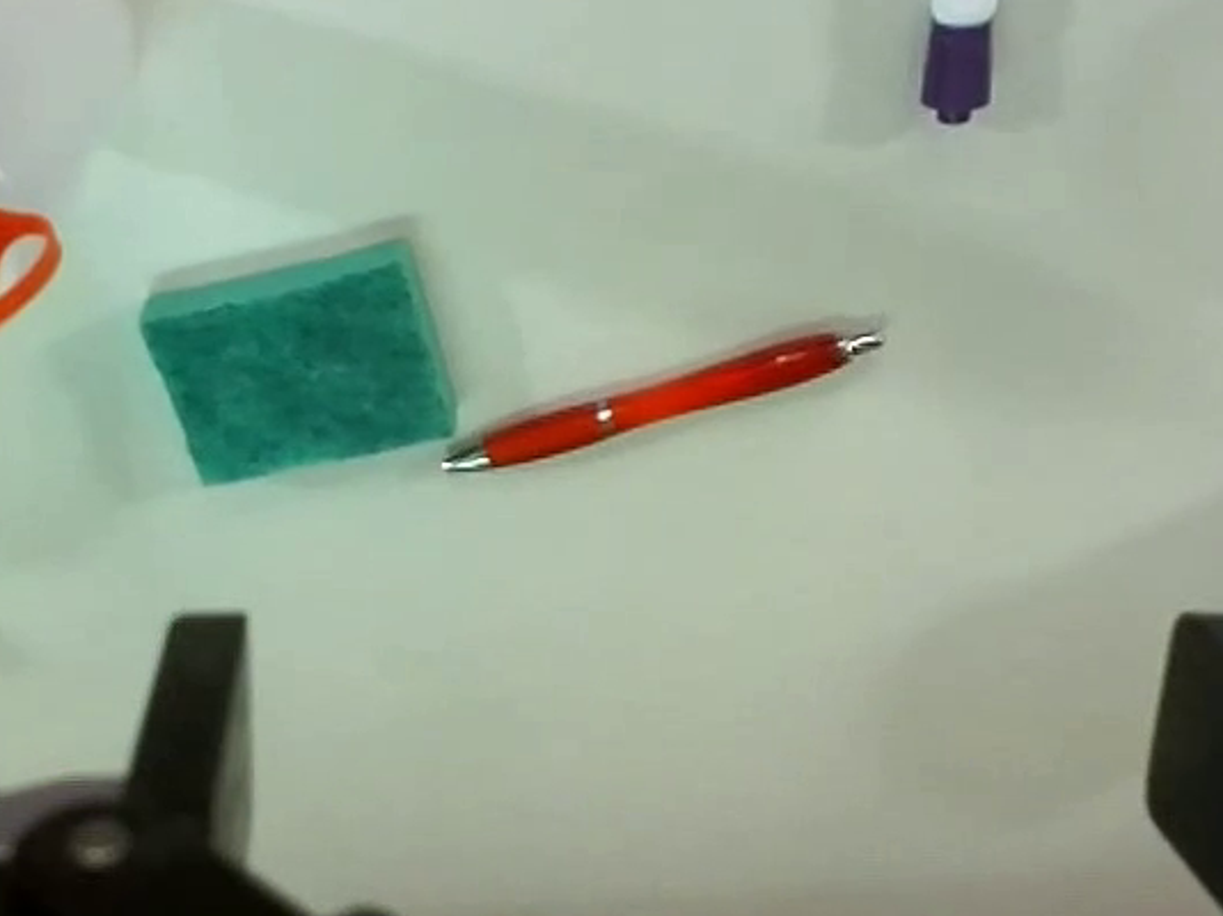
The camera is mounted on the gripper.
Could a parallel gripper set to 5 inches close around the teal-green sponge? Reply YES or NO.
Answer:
YES.
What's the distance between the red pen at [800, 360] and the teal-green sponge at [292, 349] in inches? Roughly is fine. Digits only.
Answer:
6
